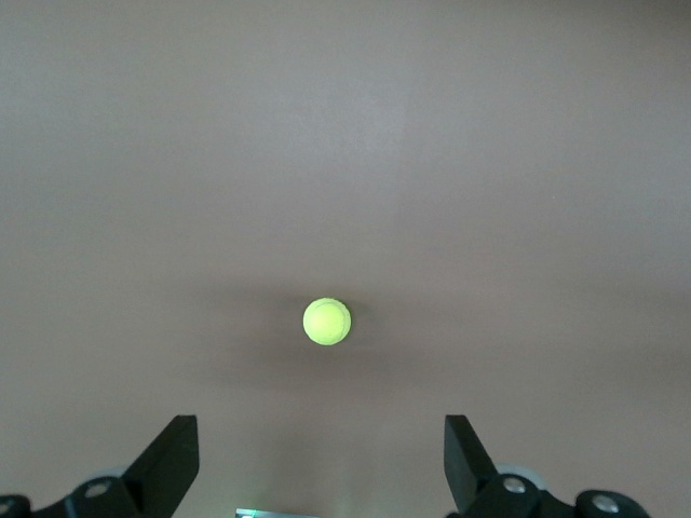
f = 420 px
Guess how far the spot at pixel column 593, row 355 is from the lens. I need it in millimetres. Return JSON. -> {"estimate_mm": 623}
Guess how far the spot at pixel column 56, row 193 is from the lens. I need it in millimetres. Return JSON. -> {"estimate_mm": 584}
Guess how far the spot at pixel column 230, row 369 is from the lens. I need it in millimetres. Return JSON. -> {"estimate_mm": 631}
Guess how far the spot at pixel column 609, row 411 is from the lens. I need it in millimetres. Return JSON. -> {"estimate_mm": 640}
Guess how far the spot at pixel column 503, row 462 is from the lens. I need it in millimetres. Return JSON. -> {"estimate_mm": 656}
